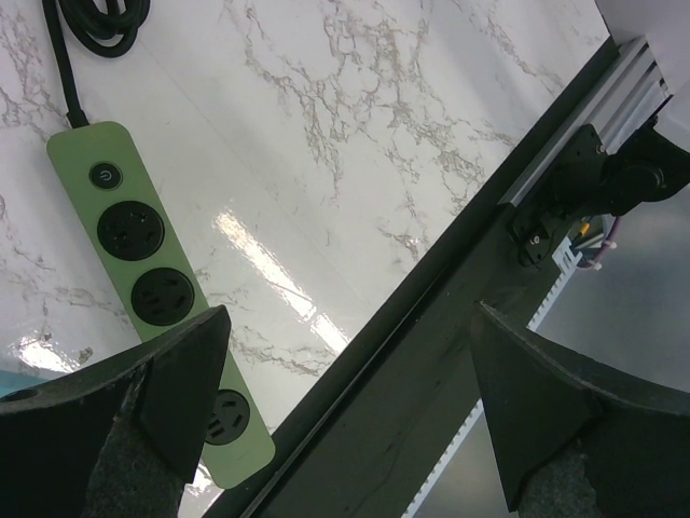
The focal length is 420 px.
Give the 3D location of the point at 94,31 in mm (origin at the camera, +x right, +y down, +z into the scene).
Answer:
(-159, -142, 259)

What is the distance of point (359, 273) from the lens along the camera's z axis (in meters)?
0.37

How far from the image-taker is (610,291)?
0.54 m

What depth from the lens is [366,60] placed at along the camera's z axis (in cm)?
37.5

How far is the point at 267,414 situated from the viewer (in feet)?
1.07

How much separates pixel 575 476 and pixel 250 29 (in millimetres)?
351

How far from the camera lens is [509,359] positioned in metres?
0.11

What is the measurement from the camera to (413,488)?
0.39 metres

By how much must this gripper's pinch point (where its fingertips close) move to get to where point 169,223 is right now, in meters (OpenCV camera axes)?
(-0.115, -0.042, 0.121)

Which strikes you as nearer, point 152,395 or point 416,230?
point 152,395

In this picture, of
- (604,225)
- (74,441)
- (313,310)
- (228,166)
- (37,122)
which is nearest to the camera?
(74,441)

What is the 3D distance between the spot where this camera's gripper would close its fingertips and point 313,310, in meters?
0.20

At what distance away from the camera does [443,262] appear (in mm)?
423

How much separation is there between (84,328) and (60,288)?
1.14 inches

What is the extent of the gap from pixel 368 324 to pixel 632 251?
0.42m

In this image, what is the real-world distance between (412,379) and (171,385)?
31.4 centimetres

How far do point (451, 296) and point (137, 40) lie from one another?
33.2cm

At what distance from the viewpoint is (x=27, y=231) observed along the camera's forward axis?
25.6cm

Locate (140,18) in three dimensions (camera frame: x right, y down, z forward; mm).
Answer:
(-136, -156, 271)

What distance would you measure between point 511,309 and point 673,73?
0.47 meters

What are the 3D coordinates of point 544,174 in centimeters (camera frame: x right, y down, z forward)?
(22.2, -9.9, 48.1)

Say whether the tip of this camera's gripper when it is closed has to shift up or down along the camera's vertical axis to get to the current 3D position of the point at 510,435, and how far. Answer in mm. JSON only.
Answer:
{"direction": "down", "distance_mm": 27}

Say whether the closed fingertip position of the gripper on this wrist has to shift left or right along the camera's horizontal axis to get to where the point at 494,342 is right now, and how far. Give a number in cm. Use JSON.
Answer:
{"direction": "right", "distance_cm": 4.3}

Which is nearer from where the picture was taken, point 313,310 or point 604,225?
point 313,310

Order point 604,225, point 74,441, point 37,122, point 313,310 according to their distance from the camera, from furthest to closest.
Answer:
point 604,225 → point 313,310 → point 37,122 → point 74,441

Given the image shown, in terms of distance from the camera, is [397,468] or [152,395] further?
[397,468]

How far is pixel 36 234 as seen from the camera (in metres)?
0.26
